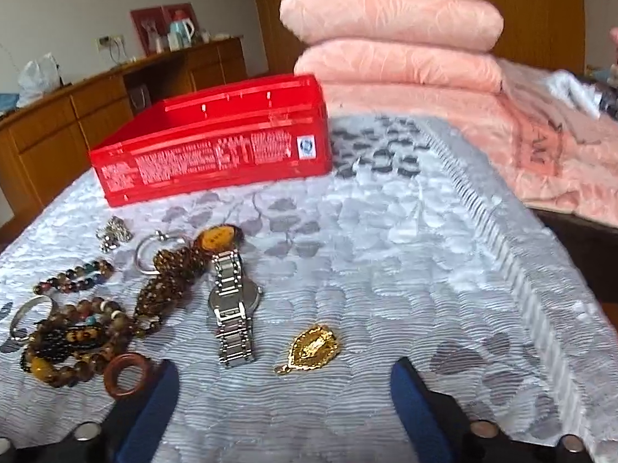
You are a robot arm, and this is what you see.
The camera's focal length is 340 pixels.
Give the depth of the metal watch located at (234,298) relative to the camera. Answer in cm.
19.3
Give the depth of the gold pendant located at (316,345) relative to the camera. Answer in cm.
15.9
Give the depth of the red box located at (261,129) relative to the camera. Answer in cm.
28.0
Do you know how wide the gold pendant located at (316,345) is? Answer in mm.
18
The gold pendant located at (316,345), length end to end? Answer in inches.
1.3
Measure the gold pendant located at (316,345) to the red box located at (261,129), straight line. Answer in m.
0.205
